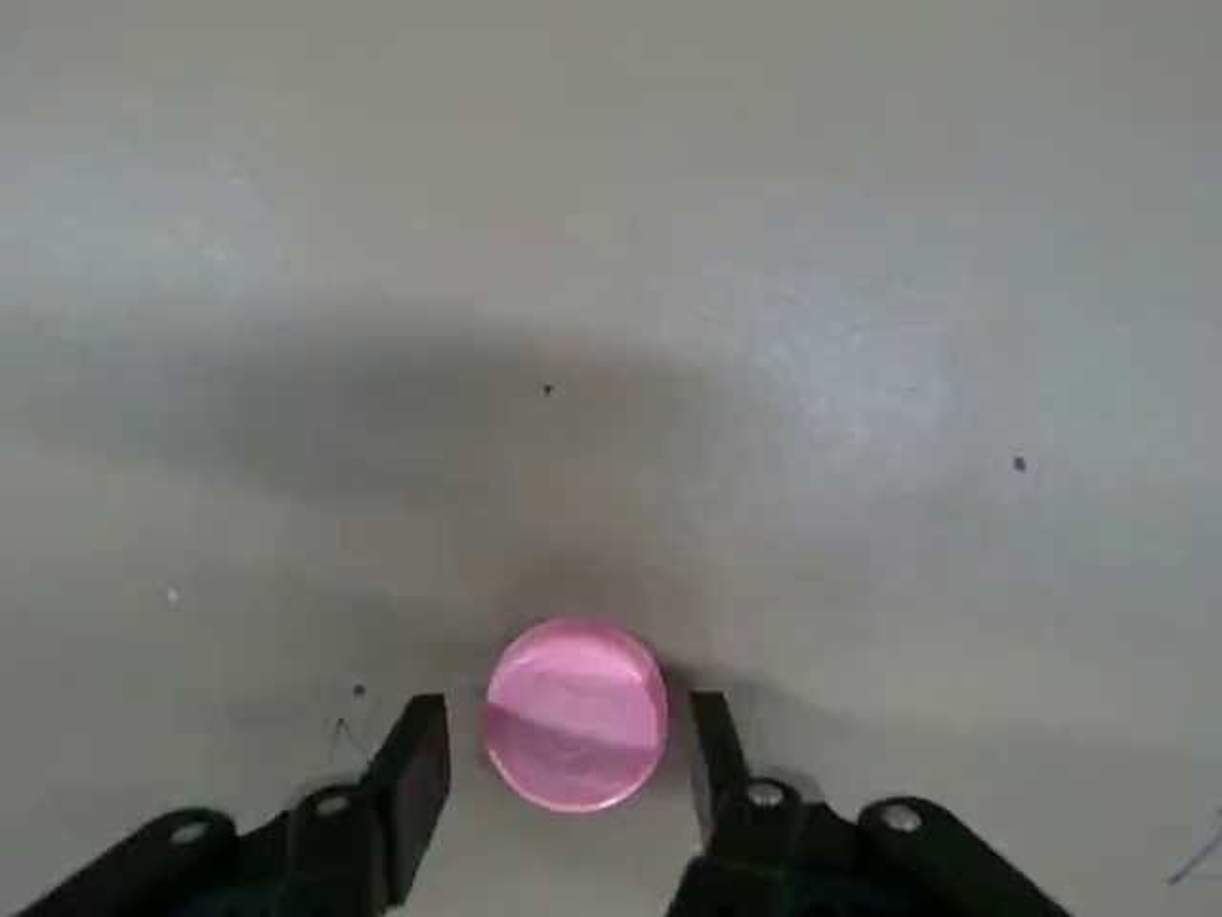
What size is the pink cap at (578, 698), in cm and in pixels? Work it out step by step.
Physical span ≈ 3.7 cm
Endpoints: (567, 810), (586, 623)
Apparent span = √((586 − 567)² + (810 − 623)²) = 188 px
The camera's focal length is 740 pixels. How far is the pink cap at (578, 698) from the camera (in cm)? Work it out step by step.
Depth = focal length × physical span / apparent span = 740 × 3.7 / 188 = 14.6 cm
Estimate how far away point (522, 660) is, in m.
0.148
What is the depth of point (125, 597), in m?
0.163
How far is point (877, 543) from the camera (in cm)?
15.6
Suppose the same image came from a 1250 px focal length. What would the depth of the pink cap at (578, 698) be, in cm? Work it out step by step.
Depth = focal length × physical span / apparent span = 1250 × 3.7 / 188 = 24.6 cm
